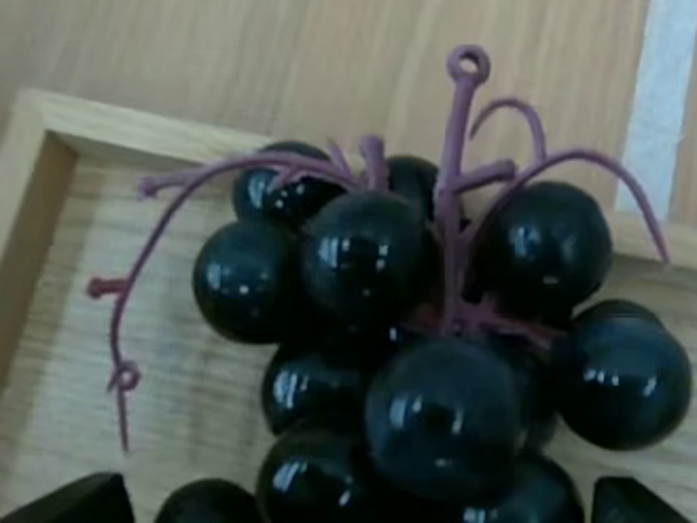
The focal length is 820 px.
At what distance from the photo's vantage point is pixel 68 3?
0.685 feet

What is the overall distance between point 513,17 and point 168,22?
0.082 metres

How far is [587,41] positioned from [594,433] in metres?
0.103

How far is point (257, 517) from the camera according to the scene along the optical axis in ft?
0.455

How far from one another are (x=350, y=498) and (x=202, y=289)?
1.72 inches

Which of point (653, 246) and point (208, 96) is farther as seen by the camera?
point (208, 96)

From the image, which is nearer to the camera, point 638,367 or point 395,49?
point 638,367

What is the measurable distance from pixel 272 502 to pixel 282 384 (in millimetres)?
20

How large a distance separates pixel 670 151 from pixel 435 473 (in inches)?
4.26

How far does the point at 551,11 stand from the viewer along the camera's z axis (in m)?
0.189

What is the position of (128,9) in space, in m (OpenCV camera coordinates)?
(-0.052, -0.060, 0.206)

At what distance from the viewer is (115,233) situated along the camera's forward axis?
0.601ft

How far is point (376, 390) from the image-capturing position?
10.7cm

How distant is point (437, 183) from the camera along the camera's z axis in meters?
0.136

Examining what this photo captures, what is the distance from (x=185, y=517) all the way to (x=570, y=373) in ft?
0.226

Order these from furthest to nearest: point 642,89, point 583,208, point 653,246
point 642,89
point 653,246
point 583,208

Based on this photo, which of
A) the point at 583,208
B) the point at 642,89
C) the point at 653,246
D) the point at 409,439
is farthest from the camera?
the point at 642,89

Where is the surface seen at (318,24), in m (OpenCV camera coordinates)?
(-0.006, -0.056, 0.197)

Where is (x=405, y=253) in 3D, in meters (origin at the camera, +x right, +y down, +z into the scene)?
(0.009, -0.001, 0.121)

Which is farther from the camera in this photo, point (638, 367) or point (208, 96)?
point (208, 96)

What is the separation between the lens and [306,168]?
0.140 m

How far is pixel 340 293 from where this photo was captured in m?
0.121

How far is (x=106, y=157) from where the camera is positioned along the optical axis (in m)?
0.181
